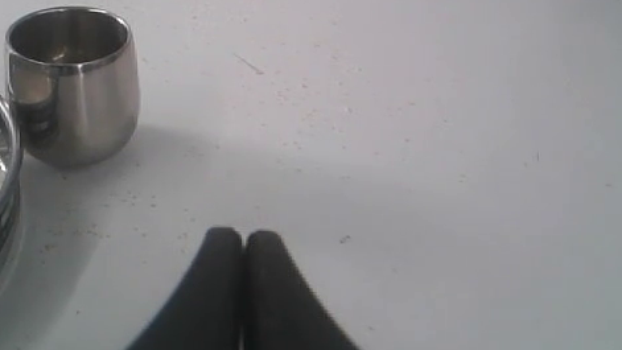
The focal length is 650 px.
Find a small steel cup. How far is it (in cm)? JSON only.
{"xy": [62, 79], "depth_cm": 35.4}
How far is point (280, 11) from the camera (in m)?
0.60
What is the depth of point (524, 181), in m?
0.43
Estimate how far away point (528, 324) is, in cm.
33.5
